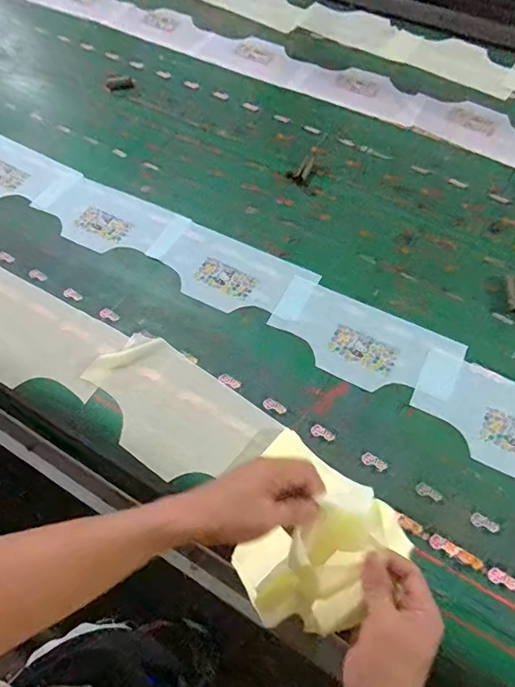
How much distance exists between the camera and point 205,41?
108.5cm

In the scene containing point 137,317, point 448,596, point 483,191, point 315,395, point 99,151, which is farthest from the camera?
point 99,151

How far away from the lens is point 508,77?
1003mm

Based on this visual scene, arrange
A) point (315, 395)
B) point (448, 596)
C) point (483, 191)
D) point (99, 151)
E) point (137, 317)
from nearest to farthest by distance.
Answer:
point (448, 596), point (315, 395), point (137, 317), point (483, 191), point (99, 151)

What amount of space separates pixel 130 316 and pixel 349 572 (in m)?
0.507

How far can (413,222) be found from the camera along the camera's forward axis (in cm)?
82.8

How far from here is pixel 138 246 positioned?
32.11 inches

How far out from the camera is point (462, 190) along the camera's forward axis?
2.822 feet

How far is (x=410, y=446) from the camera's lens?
2.102 feet

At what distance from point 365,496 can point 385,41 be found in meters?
1.060

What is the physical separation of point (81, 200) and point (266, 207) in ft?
1.111

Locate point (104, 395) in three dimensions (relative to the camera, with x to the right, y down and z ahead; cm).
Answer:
(-22.1, 7.4, 68.0)

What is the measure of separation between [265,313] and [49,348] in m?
0.360

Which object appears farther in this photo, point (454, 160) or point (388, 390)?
point (454, 160)

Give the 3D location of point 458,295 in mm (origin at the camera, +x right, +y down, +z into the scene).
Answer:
(318, -77, 747)

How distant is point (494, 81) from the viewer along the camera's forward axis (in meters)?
1.001

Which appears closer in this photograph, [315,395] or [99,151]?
[315,395]

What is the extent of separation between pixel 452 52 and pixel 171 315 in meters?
0.894

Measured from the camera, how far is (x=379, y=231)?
821 mm

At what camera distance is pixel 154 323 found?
0.749m

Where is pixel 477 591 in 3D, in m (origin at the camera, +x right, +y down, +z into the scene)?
(0.259, 0.293, 0.557)

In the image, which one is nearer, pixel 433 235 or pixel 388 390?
pixel 388 390

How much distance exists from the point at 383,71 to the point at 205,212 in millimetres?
546
